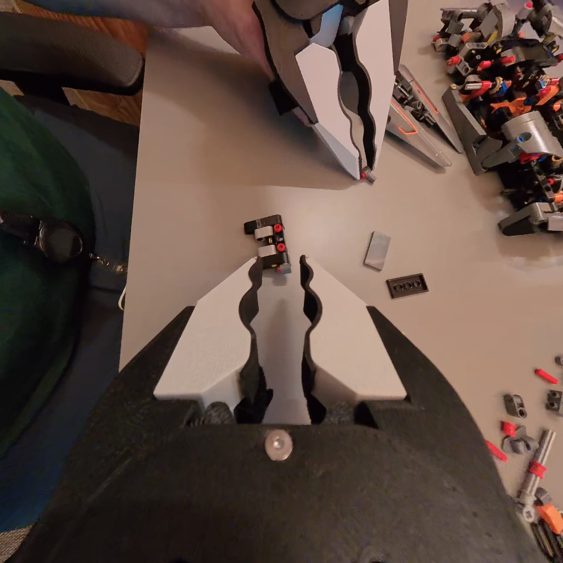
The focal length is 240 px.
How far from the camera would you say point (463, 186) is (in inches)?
8.98

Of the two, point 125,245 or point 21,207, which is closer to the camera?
point 21,207

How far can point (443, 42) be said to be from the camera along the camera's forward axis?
267mm

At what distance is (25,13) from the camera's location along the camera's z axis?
0.420 meters

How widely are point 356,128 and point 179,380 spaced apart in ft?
0.872

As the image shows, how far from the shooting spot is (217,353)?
0.074 meters

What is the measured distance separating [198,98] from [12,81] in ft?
0.935

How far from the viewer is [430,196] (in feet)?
0.727

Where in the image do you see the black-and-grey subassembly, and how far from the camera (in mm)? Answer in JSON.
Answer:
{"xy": [269, 243], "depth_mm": 182}

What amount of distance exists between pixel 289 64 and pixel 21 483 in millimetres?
404

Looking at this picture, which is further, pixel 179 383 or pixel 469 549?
pixel 179 383

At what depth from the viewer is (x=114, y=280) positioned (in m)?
0.235

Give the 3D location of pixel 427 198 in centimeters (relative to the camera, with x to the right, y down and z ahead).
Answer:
(13.7, -7.8, 22.1)

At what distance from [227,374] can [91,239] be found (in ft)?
0.779

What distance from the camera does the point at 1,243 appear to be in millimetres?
148

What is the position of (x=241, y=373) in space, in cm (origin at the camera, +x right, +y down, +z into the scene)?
(-1.2, 2.7, 6.9)

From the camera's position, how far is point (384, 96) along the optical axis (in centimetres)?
17.5

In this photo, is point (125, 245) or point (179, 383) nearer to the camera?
point (179, 383)
